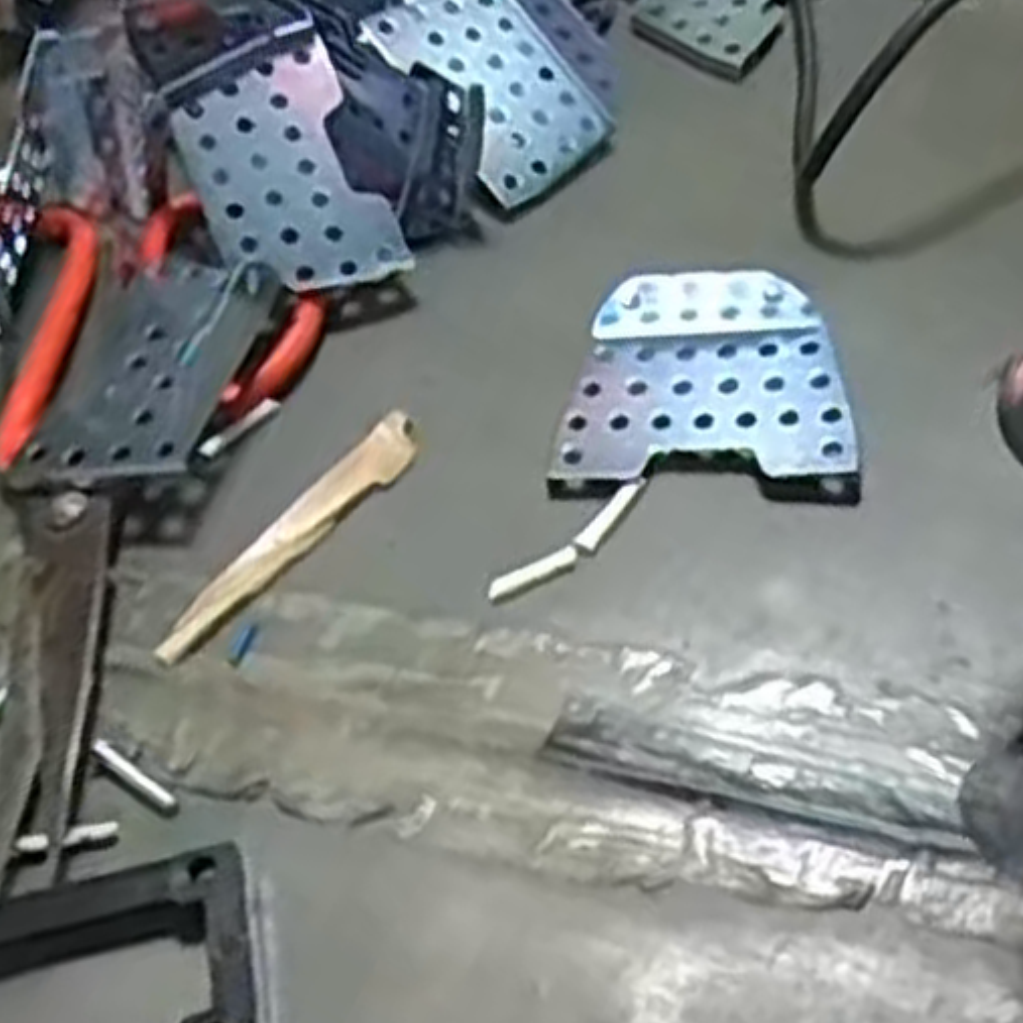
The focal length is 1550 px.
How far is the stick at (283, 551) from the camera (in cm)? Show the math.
Endpoints: (160, 663), (415, 426)
Real size ≈ 8.0 cm
Size in the image = sqrt((415 - 160)^2 + (663 - 426)^2) = 348 px
Distance from the camera = focal length * real size / size in the image = 1550 * 8.0 / 348 = 35.6 cm
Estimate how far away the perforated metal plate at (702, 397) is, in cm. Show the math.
Endpoints: (554, 438), (858, 438)
Real size ≈ 7.3 cm
Size in the image = 858 - 554 = 304 px
Distance from the camera = focal length * real size / size in the image = 1550 * 7.3 / 304 = 37.2 cm
